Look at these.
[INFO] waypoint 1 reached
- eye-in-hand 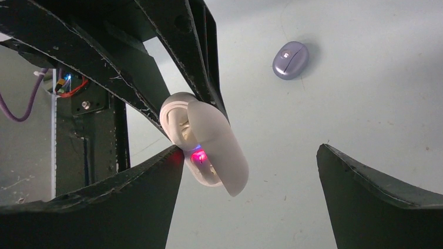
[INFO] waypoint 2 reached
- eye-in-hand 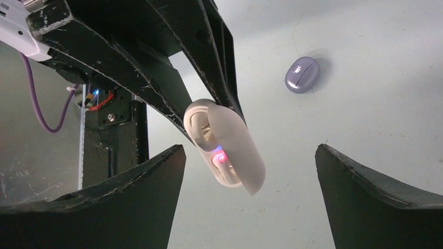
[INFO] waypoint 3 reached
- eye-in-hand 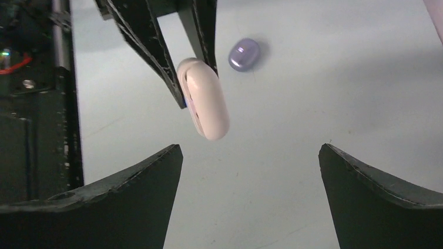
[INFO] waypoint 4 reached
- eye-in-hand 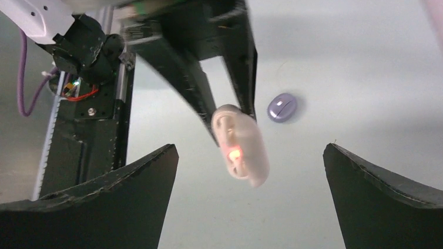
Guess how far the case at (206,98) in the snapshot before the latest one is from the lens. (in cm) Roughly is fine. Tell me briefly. About 18 cm.
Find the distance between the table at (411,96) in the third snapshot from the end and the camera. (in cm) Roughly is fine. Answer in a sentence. The camera is 38 cm from the table at (411,96) in the third snapshot from the end.
